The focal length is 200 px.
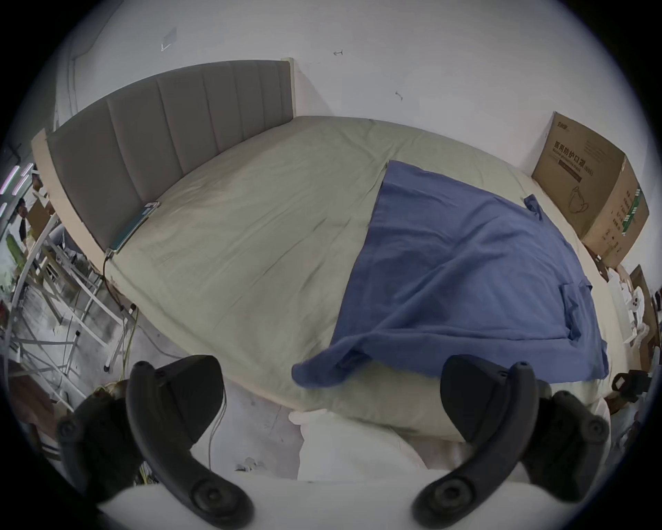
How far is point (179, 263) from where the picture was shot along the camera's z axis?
9.14 inches

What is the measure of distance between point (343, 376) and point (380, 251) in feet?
0.513

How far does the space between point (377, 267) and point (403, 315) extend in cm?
6.9

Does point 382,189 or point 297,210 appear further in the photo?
point 382,189

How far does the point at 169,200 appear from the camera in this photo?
1.168 feet

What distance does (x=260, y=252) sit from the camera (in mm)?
245

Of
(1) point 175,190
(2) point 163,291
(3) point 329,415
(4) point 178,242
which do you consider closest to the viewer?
(3) point 329,415

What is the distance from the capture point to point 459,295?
0.667 feet

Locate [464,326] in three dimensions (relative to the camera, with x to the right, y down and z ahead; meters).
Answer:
(0.146, 0.067, 0.178)

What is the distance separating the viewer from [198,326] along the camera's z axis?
7.03 inches

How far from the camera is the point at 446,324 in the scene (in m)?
0.180

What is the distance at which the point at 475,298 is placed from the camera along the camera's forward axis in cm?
20.3

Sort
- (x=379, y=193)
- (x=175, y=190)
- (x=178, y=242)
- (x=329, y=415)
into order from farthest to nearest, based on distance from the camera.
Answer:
(x=175, y=190)
(x=379, y=193)
(x=178, y=242)
(x=329, y=415)

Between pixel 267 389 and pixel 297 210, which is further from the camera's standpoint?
pixel 297 210

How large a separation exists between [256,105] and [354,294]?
872 mm

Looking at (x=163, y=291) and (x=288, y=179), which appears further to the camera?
(x=288, y=179)

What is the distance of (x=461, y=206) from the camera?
1.090ft

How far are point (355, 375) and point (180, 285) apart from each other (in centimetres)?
23.9

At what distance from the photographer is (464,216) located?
31.2cm

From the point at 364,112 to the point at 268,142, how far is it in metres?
0.637

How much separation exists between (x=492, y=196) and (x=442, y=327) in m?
0.431

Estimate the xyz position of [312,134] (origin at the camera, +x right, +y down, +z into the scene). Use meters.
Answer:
(-0.067, -0.473, 0.604)

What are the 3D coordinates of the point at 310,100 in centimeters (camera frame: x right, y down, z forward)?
(-11.9, -94.5, 85.3)
